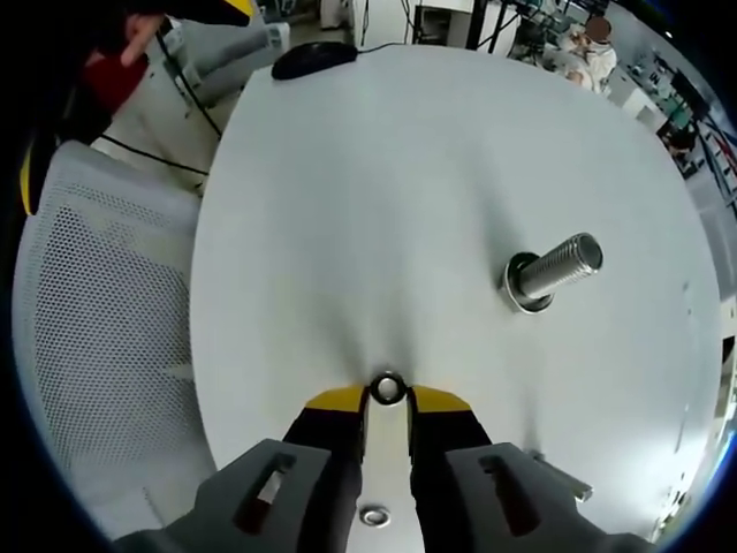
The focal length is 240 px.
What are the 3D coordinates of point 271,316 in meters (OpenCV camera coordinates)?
(-0.063, 0.020, 0.135)

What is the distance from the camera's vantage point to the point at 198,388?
121mm

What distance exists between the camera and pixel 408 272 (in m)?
0.14

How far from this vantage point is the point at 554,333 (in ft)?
0.42

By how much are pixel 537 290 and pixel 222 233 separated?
204 mm

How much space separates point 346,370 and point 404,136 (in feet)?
0.57

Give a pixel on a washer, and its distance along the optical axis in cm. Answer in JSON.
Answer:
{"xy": [388, 388], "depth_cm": 12.3}

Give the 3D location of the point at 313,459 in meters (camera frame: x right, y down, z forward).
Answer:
(-0.019, 0.054, 0.059)

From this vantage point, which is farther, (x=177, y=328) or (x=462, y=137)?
(x=462, y=137)

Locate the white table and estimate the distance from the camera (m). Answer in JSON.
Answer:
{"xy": [347, 207], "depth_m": 0.152}

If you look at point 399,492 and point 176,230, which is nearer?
point 399,492

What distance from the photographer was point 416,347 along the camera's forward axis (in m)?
0.13

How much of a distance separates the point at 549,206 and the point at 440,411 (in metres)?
0.17

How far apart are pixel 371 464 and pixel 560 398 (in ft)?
0.42

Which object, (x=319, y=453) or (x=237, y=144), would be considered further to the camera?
(x=237, y=144)

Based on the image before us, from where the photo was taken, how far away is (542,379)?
12.0 cm

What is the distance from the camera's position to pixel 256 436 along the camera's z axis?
0.12m

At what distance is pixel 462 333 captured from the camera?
130 millimetres

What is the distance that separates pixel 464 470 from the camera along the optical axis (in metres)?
0.05
